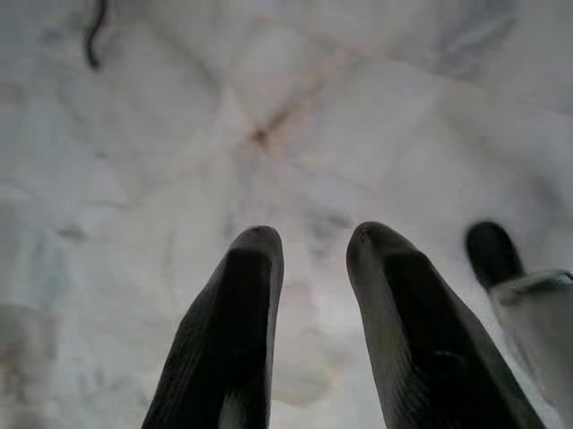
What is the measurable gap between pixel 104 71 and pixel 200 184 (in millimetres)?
414

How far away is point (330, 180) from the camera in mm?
716

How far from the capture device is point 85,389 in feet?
3.363

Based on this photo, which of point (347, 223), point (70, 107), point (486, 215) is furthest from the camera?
point (70, 107)

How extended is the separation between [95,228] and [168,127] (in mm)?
351

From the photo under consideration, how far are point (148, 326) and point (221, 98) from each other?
59.3 cm

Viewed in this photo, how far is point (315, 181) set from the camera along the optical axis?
28.76 inches

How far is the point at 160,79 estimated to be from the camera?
2.889 feet

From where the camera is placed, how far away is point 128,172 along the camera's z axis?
922 mm

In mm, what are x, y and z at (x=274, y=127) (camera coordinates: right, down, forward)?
(-34, -189, 781)

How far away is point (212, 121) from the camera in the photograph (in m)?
0.840

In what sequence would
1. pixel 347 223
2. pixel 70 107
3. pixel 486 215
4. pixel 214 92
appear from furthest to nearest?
1. pixel 70 107
2. pixel 214 92
3. pixel 347 223
4. pixel 486 215

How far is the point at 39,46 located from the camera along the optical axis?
101.6 centimetres

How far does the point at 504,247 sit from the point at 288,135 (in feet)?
1.484

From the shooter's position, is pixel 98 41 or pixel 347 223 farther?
pixel 98 41

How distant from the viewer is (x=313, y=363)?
2.462ft

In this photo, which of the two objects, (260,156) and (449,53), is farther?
(260,156)

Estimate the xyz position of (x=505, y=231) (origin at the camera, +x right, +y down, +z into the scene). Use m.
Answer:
(0.364, 0.026, 0.612)

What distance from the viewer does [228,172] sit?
2.703 ft

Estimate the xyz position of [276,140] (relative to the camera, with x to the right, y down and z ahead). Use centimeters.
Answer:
(-3.0, -15.9, 77.6)

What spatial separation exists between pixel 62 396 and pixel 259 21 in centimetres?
117.2

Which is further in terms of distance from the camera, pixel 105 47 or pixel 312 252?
pixel 105 47

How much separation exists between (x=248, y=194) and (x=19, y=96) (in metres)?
0.812
